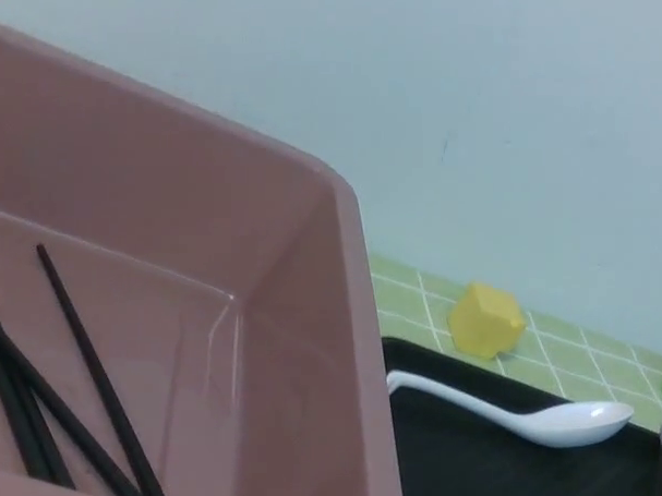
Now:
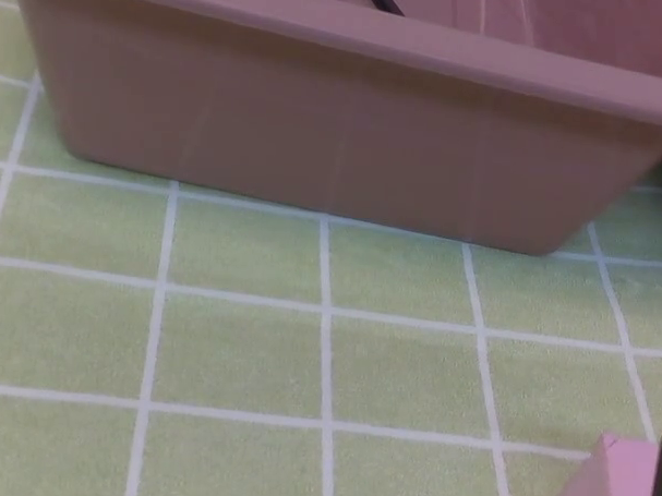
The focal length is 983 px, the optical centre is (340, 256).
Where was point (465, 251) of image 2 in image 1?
out of view
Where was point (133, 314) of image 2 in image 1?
out of view
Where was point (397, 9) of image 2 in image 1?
[119, 398]
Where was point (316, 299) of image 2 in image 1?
out of view
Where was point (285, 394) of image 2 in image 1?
out of view
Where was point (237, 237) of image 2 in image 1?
out of view
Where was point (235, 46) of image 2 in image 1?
out of view
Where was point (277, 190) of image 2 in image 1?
out of view
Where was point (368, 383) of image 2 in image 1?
out of view
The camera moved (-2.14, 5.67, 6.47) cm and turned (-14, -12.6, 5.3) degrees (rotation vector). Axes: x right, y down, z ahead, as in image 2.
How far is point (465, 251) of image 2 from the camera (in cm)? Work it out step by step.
Same point in image 1: out of view, so can't triangulate
Estimated depth ≈ 31.5 cm
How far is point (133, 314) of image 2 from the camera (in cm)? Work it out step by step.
Same point in image 1: out of view, so can't triangulate
Estimated depth ≈ 26.6 cm
